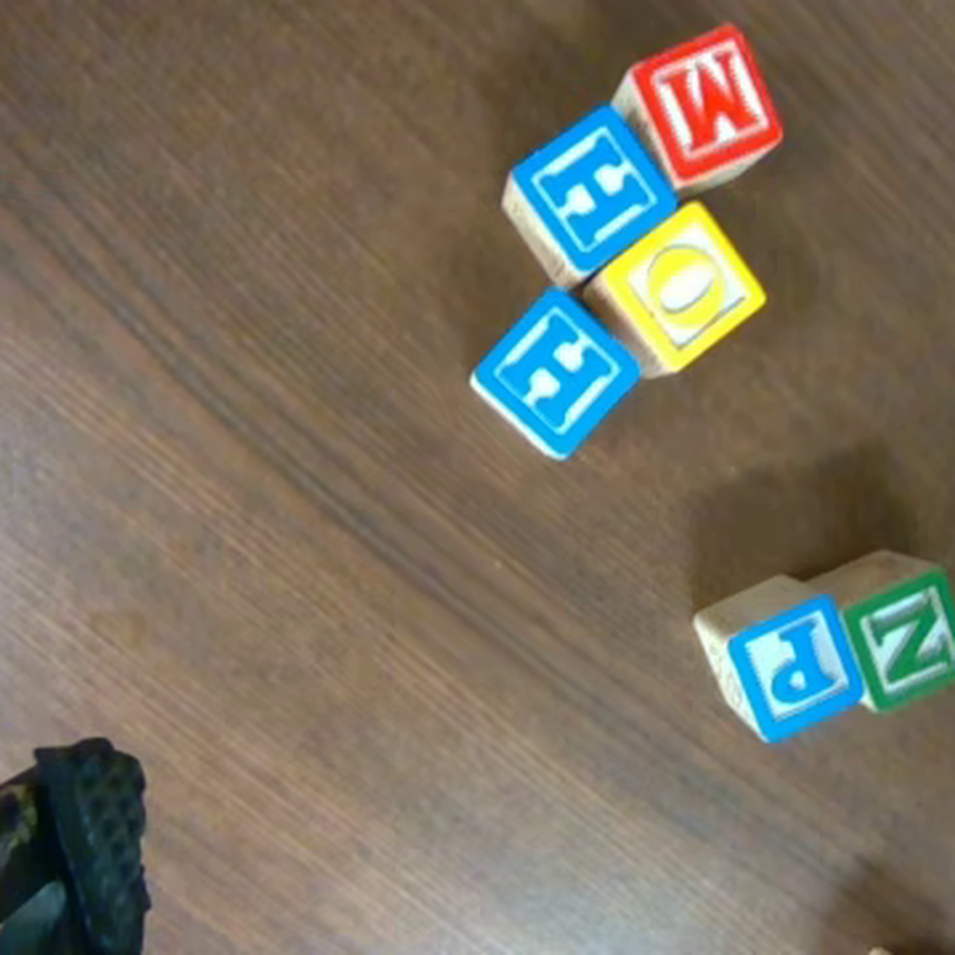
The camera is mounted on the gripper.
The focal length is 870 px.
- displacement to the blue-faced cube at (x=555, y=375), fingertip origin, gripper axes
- It's 2 millimeters left, 4 millimeters up and 124 millimeters forward.
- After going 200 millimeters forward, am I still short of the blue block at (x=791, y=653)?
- Nope
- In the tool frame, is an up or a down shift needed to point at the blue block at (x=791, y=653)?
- To aim directly at the blue block at (x=791, y=653), the end effector must shift, in its own frame, down.
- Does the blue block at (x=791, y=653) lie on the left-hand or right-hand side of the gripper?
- My answer: right.
